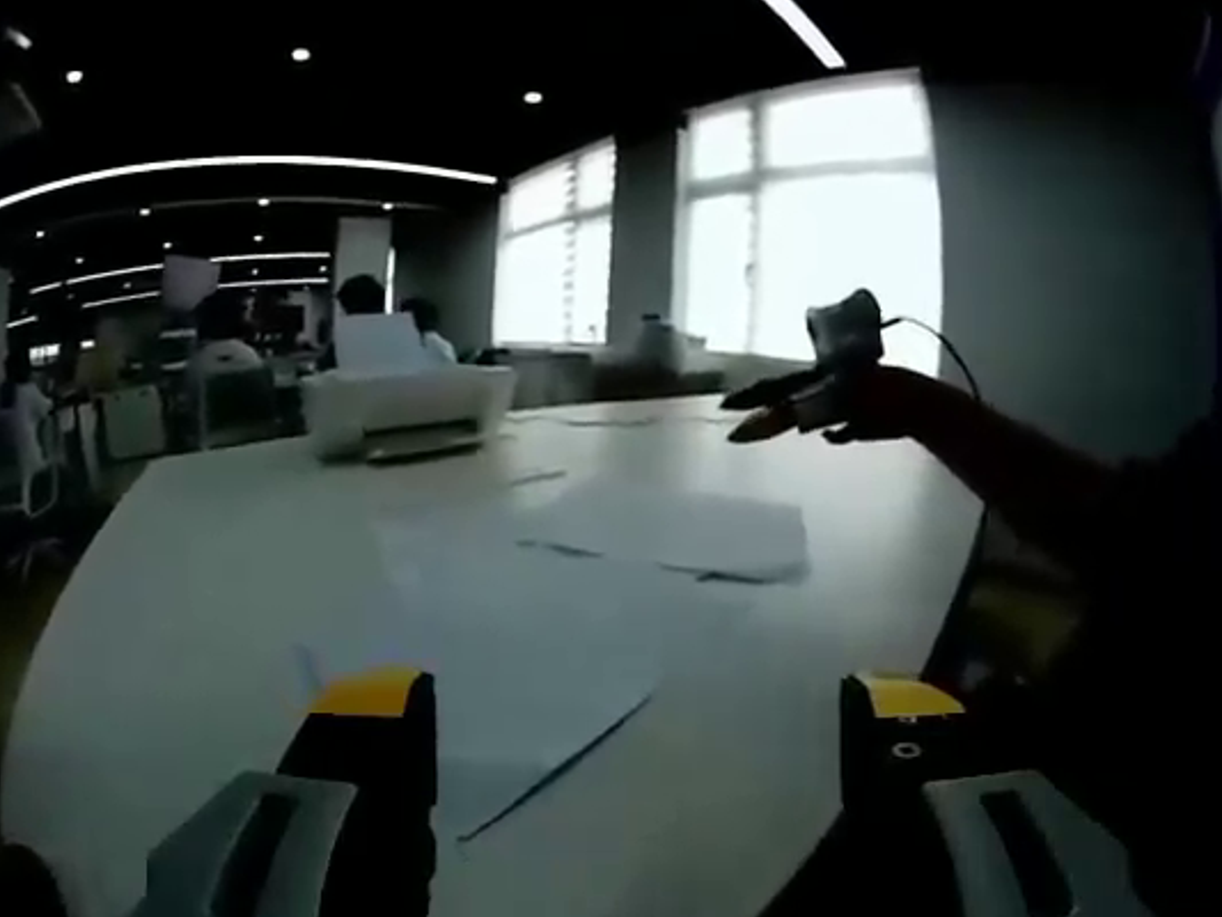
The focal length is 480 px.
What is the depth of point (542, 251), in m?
3.976
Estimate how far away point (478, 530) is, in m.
0.503
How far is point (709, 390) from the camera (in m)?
2.719
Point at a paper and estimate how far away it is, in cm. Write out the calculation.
Position in the image: (682, 530)
Endpoints: (536, 510), (806, 548)
Apparent span = √((806 − 536)² + (548 − 510)²) = 273 px
True span ≈ 31.4 cm
Depth = focal length × true span / apparent span = 480 × 31.4 / 273 = 55.2 cm
